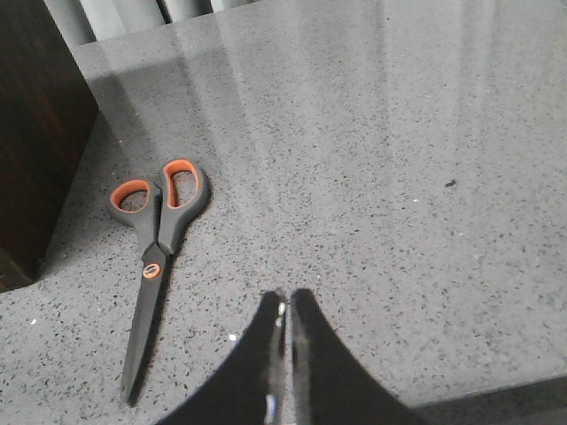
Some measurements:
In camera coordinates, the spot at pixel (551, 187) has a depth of 27.4 cm.
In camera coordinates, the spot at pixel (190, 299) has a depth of 26.0 cm.
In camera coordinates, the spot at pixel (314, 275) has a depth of 25.6 cm.
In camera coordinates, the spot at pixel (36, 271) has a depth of 30.1 cm.
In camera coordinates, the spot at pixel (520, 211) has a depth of 26.4 cm.
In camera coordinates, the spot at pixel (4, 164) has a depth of 29.0 cm.
